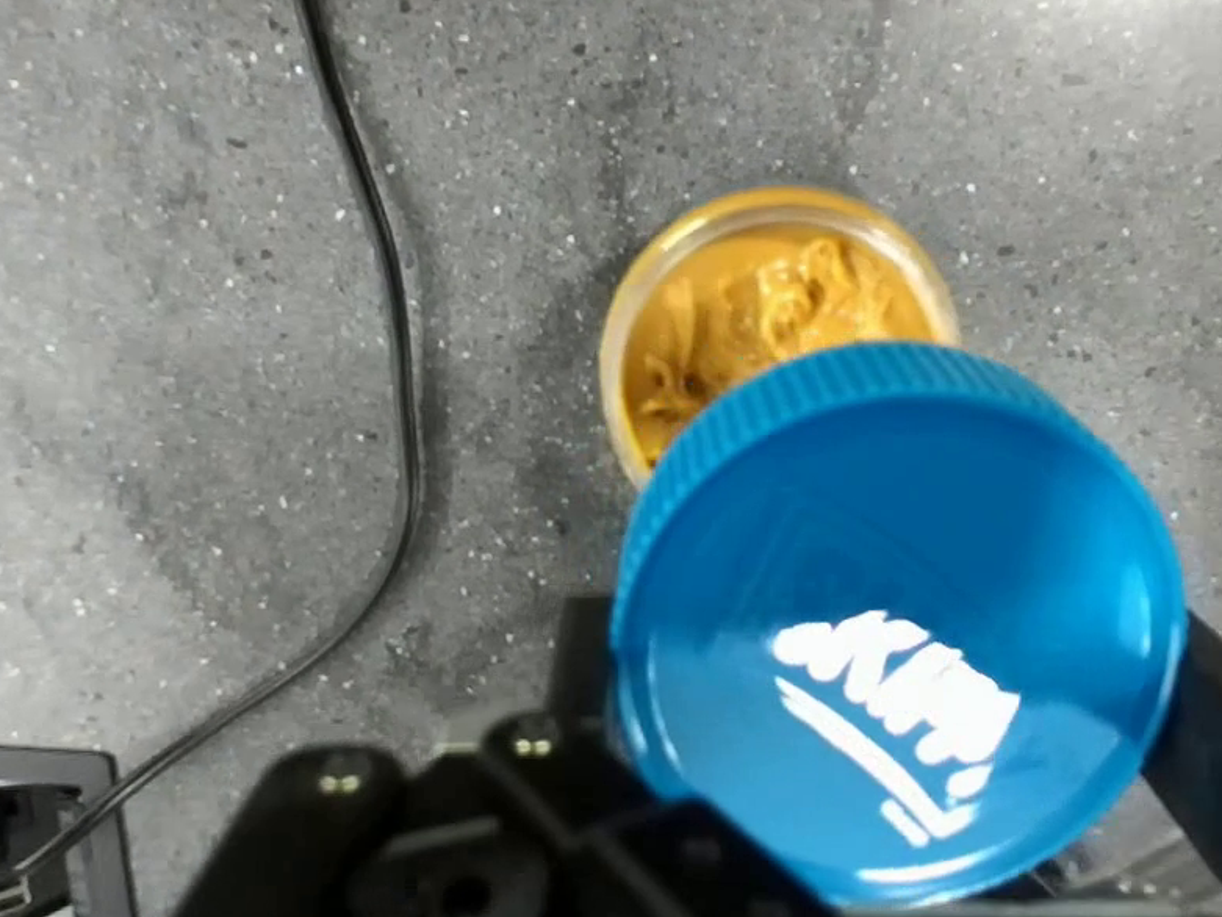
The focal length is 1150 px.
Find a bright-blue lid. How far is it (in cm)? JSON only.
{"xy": [897, 629], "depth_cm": 14.9}
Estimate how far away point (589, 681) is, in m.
0.133
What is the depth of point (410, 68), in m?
0.321
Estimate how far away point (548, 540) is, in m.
0.358
